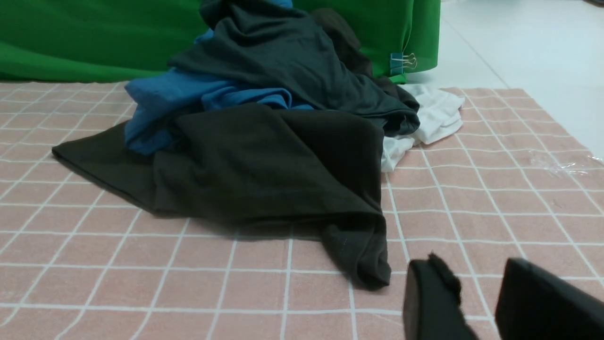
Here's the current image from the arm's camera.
the spot at pixel [140, 55] distance from viewpoint: 66.6 cm
the spot at pixel [182, 292] distance from viewpoint: 32.8 cm
the spot at pixel [480, 24] distance from lens: 98.2 cm
camera-to-spot at pixel [140, 202] distance: 42.2 cm
camera distance difference the spot at pixel [560, 46] vs the spot at pixel [276, 205]: 45.6 cm
the spot at pixel [140, 55] ↔ the spot at pixel [560, 46] distance: 76.4 cm
range to the spot at pixel [234, 157]: 38.1 cm
